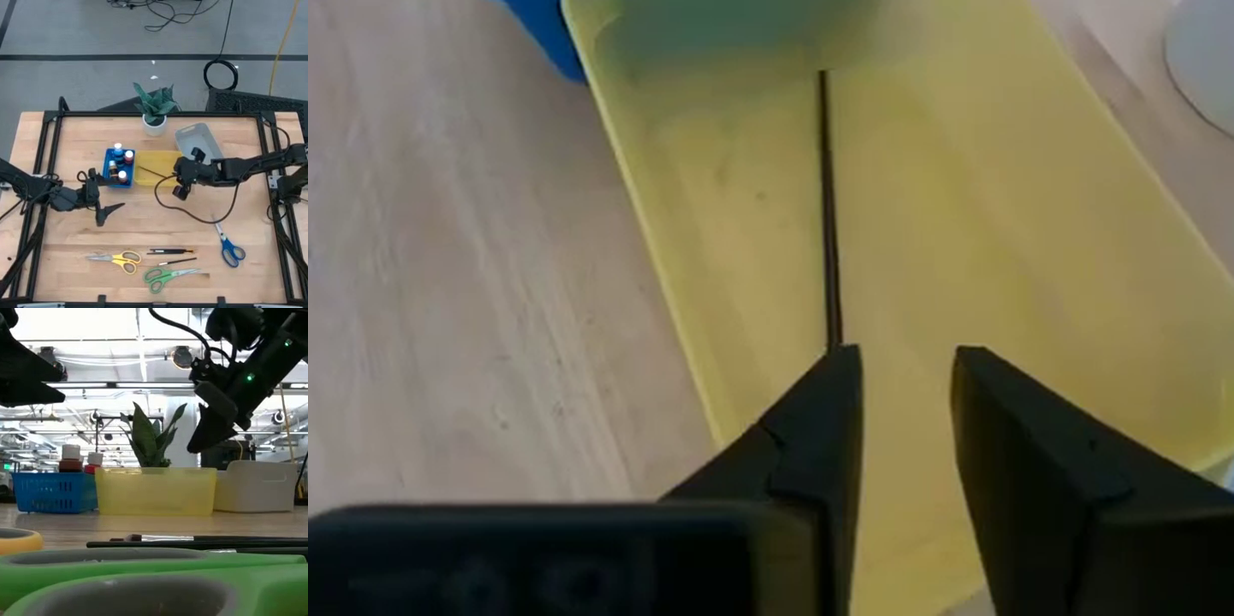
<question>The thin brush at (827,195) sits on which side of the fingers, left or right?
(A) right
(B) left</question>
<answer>B</answer>
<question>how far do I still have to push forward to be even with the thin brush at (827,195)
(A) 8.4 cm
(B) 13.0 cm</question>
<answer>B</answer>
